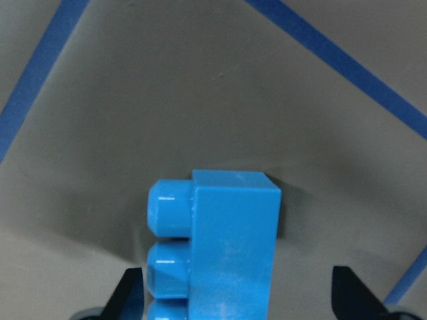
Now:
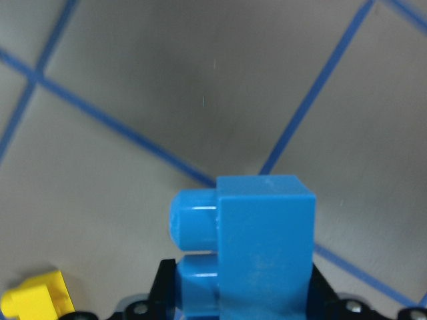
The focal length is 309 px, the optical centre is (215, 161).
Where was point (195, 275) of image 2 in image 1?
moved
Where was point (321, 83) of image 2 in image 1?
out of view
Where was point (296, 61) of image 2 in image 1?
out of view
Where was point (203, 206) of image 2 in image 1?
moved
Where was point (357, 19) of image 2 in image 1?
out of view
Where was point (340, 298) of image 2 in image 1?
on the gripper
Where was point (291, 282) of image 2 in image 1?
moved
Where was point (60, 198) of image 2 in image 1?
out of view
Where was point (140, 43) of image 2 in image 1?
out of view
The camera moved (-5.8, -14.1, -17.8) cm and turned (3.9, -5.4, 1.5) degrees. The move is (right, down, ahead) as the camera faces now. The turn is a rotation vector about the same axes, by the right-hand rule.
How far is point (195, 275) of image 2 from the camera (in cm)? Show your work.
In image 1: it moved, so can't triangulate
Estimated depth ≈ 13.4 cm
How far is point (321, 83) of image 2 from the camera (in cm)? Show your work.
In image 1: out of view, so can't triangulate
Estimated depth ≈ 30.5 cm
